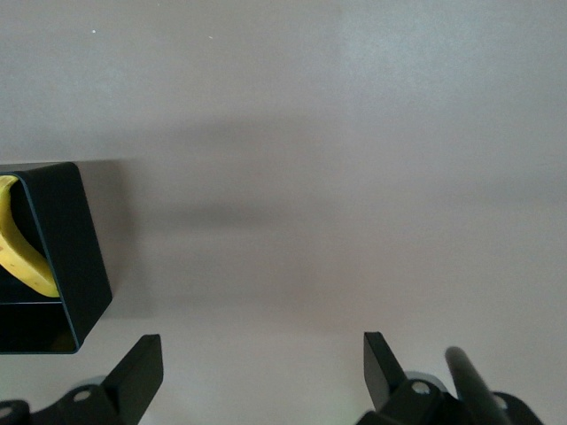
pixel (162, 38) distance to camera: 40.1 centimetres
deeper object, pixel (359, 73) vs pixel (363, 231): pixel (363, 231)
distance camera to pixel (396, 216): 45.5 centimetres
